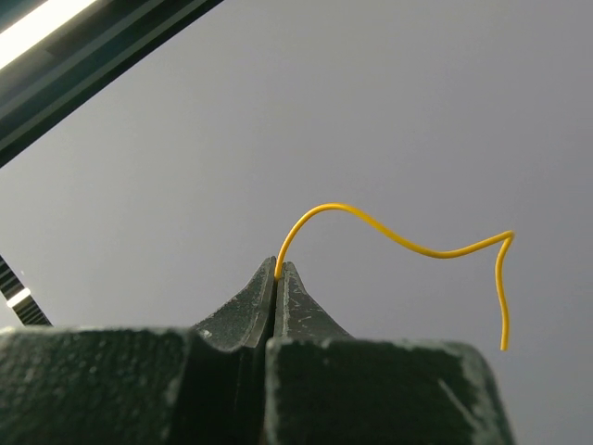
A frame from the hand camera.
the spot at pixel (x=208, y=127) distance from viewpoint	67.5 cm
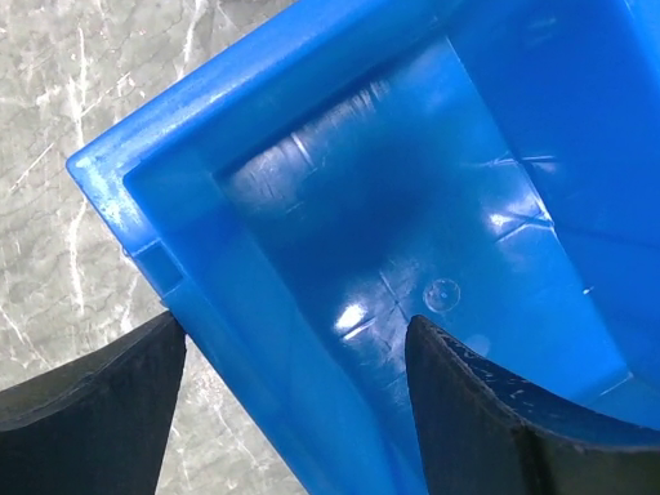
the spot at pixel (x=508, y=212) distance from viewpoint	24.4 cm
